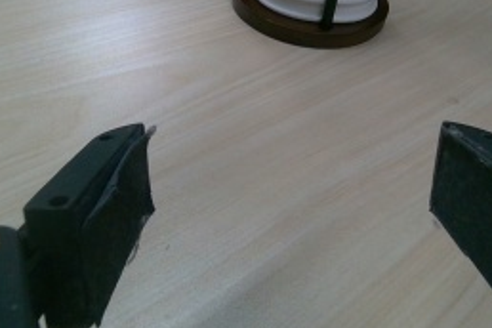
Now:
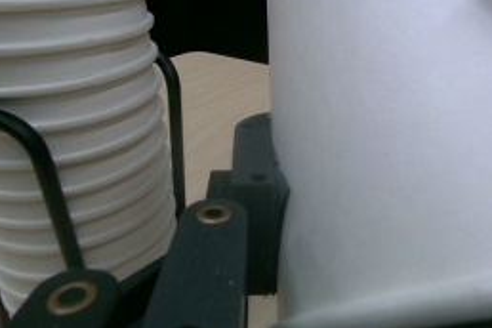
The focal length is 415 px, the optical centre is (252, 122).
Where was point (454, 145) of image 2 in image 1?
out of view
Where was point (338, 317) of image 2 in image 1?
out of view
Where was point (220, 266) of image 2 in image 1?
on the gripper
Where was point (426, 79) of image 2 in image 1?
out of view
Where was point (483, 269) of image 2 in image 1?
out of view
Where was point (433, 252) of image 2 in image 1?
out of view
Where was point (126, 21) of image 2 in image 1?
out of view
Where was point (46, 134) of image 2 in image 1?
out of view
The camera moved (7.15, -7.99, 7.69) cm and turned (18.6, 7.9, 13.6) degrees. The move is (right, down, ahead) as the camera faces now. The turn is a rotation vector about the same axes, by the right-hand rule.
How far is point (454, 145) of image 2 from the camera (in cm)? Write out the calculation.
Same point in image 1: out of view, so can't triangulate
Depth ~ 6.0 cm
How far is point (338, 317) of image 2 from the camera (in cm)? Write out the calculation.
Same point in image 1: out of view, so can't triangulate
Depth ~ 6.5 cm
